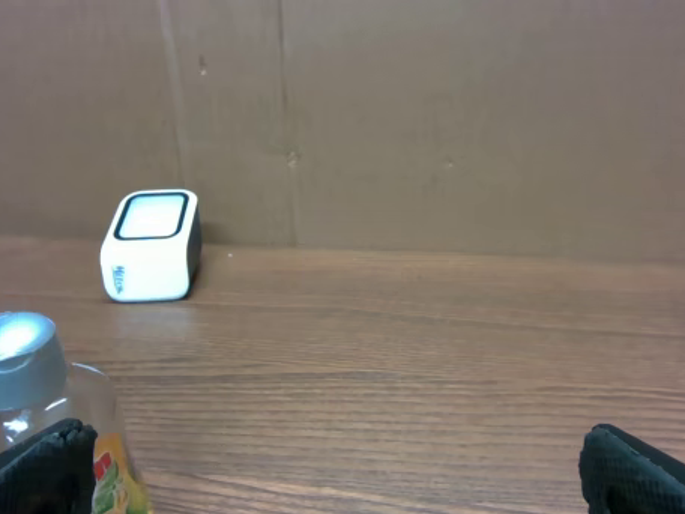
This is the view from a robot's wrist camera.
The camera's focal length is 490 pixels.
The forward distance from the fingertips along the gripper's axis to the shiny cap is 2.8 inches.
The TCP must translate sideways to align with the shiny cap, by 4.8 inches left.
